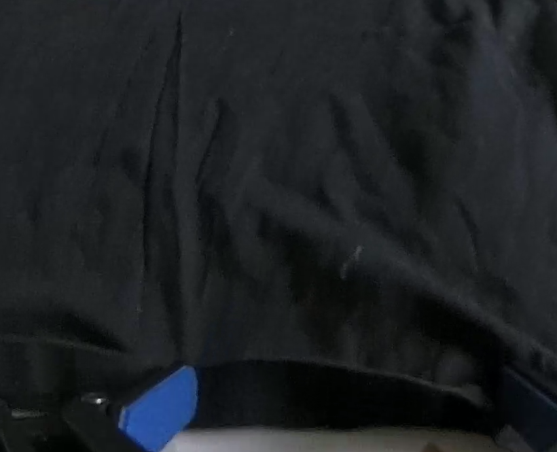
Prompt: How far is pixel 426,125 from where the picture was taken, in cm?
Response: 18.8 cm

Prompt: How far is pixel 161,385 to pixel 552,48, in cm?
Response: 22.2 cm

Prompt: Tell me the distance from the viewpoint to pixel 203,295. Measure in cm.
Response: 16.8 cm

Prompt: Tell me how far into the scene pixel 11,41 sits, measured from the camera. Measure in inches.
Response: 9.7 in

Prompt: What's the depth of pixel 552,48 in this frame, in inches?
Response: 7.9 in

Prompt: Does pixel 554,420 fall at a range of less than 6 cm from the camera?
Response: no

